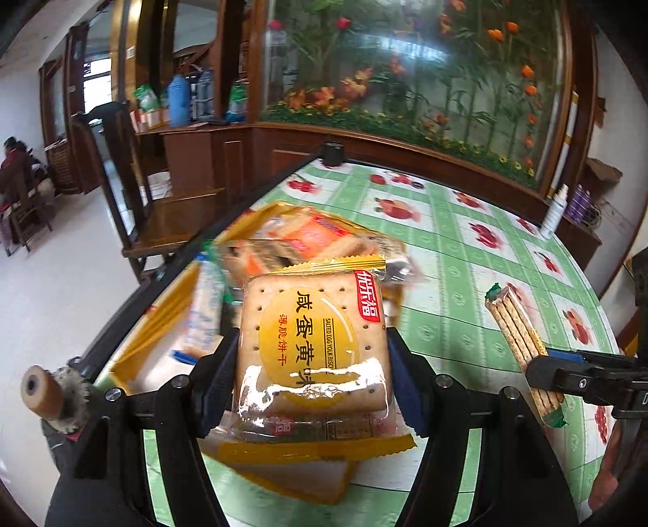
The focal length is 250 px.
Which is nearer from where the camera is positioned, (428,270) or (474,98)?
(428,270)

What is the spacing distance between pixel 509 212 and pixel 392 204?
442mm

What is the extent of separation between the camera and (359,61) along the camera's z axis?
944 mm

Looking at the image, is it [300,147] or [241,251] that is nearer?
[241,251]

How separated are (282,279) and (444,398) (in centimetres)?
8.7

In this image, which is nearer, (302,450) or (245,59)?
(302,450)

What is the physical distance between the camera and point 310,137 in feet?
4.013

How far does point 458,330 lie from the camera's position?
0.241 meters

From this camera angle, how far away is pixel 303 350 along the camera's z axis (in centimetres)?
9.7

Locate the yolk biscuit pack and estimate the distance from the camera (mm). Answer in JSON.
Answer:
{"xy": [312, 336], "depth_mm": 101}

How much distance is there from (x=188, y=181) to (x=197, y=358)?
158.3 cm

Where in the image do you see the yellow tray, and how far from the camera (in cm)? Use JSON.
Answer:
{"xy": [161, 324], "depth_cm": 18.2}

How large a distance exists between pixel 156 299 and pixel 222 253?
0.322 ft

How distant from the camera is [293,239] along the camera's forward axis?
0.863ft

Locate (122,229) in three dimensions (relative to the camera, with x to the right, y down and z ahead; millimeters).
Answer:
(-631, -123, 652)

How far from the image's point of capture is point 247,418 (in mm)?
81

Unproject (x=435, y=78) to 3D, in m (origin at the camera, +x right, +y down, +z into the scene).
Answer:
(0.637, -0.967, 0.894)

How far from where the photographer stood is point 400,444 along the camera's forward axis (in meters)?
0.075

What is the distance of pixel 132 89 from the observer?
1114 mm
